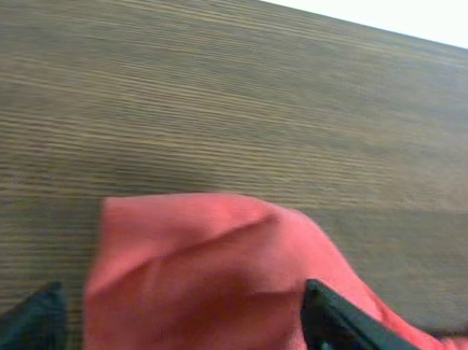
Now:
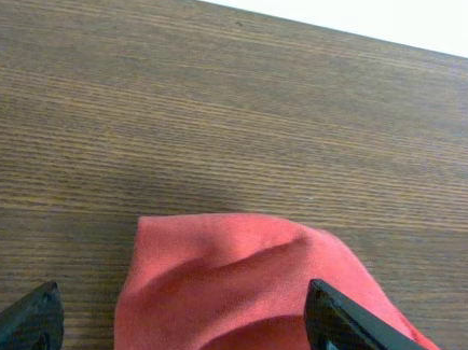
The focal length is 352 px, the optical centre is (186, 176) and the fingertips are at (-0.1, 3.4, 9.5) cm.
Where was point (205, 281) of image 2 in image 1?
[174, 262]
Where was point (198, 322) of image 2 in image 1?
[169, 304]
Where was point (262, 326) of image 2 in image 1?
[234, 306]
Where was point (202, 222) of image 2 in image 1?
[170, 202]
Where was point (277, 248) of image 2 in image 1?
[247, 227]
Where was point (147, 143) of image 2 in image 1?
[116, 126]
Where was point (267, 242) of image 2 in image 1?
[238, 222]
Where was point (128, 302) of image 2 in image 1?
[96, 286]
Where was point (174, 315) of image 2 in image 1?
[144, 298]
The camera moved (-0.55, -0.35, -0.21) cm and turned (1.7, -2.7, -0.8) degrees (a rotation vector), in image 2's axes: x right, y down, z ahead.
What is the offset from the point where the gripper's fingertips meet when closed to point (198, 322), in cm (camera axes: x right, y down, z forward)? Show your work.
Same point in image 1: (169, 304)
Lens distortion: small, but the parallax is too slight for a reliable depth
Depth ≈ 13.6 cm
Right of the camera = (x − centre x) × depth ÷ focal length = (198 − 186) × 13.6 ÷ 352 = 0.5 cm
Down from the camera = (y − centre y) × depth ÷ focal length = (322 − 176) × 13.6 ÷ 352 = 5.6 cm
Offset = (right, down, depth) − fingertips = (0.5, 5.6, 13.6) − (-0.1, 3.4, 9.5) = (0.6, 2.2, 4.1) cm
Between the fingers? no
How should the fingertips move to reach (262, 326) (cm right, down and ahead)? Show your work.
Same point in image 1: (234, 306)
Lens distortion: small, but the parallax is too slight for a reliable depth
Depth ≈ 13.8 cm
Right of the camera = (x − centre x) × depth ÷ focal length = (262 − 186) × 13.8 ÷ 352 = 3.0 cm
Down from the camera = (y − centre y) × depth ÷ focal length = (326 − 176) × 13.8 ÷ 352 = 5.9 cm
Offset = (right, down, depth) − fingertips = (3.0, 5.9, 13.8) − (-0.1, 3.4, 9.5) = (3.1, 2.5, 4.3) cm
Between the fingers? no
